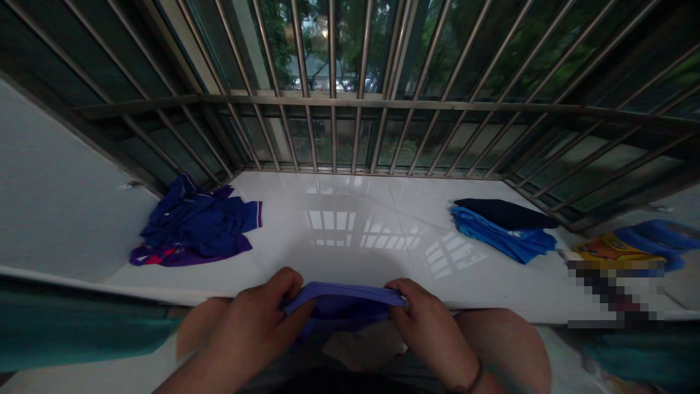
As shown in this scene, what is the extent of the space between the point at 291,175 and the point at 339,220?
64.3 centimetres

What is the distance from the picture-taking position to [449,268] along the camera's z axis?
166.4cm

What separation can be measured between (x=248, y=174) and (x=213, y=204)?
330mm

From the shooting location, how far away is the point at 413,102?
617mm

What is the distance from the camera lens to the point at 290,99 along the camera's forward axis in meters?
0.631

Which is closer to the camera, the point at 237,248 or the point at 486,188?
the point at 237,248

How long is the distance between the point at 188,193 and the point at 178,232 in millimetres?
177

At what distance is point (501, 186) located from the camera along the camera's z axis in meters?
0.884

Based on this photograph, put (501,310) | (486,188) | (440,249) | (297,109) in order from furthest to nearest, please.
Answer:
(440,249) > (486,188) > (297,109) > (501,310)

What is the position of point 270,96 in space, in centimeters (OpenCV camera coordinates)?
(-27.7, -46.7, 62.7)

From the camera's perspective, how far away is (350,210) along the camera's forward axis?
49.68 inches

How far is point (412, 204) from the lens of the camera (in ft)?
3.447

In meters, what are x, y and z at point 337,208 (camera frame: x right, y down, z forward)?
(-0.054, 0.168, 1.251)

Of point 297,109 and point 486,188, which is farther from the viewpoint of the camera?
point 486,188

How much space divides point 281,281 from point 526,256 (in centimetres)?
69.6

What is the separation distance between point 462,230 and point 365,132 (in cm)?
67.5

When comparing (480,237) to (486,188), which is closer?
(480,237)

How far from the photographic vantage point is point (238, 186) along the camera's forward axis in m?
0.979

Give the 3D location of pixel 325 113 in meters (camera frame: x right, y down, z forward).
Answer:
(-0.085, -0.460, 0.755)

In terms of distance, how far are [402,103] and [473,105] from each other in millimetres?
252

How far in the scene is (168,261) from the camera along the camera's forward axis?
49.9 cm

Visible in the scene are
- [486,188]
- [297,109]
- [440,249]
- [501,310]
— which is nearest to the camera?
[501,310]

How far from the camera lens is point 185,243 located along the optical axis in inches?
20.75
